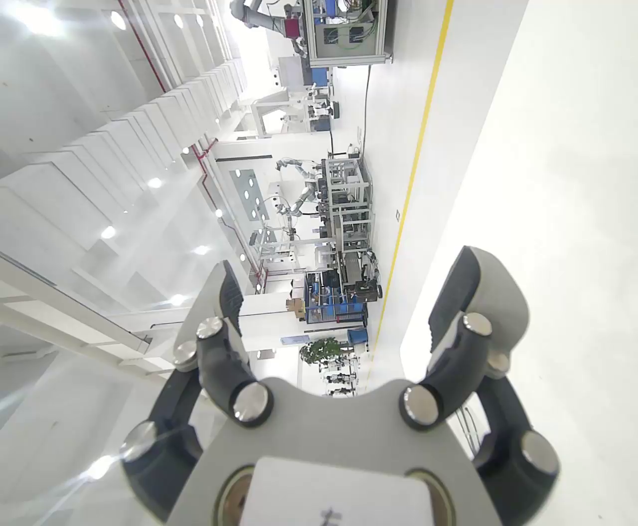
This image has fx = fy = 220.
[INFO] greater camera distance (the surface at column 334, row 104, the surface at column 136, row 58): the surface at column 334, row 104
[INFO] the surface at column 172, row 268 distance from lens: 15.3ft
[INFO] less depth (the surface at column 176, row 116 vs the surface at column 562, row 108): the surface at column 562, row 108
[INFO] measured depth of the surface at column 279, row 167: 18.3ft
